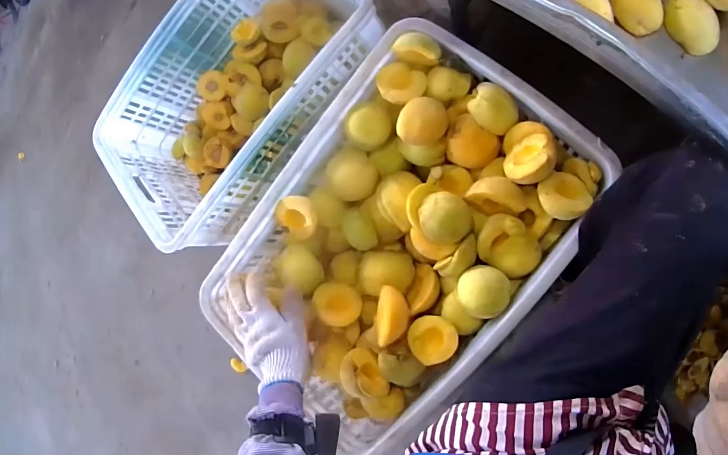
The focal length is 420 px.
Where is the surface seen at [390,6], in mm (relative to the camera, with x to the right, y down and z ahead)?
(56, -420, 727)

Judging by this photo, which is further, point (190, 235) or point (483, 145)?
point (190, 235)

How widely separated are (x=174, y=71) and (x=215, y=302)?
48.6 cm

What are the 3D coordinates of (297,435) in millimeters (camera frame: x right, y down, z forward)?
(-71, 230, 420)

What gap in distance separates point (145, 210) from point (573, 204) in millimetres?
657

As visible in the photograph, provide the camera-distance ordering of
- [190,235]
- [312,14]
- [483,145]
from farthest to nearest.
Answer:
1. [312,14]
2. [190,235]
3. [483,145]

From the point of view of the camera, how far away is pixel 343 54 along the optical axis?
598mm

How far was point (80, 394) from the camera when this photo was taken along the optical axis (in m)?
1.07

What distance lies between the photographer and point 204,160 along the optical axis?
2.759 ft

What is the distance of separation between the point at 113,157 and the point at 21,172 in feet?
3.31

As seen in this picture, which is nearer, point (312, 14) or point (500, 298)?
point (500, 298)

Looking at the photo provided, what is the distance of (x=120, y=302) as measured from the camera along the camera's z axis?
100.0cm

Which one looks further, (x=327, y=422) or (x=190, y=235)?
(x=190, y=235)

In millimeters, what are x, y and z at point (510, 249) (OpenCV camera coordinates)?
(178, 27, 490)

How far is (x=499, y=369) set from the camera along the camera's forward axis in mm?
362

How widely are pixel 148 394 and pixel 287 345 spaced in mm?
740

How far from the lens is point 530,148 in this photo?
47.4 centimetres

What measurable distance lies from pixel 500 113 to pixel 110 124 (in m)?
0.72

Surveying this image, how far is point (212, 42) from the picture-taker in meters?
0.78

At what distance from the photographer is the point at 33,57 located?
130.2cm

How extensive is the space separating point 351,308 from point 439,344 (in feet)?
0.44

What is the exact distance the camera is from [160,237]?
2.106 ft

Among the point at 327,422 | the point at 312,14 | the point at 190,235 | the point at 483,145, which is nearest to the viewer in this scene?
the point at 327,422
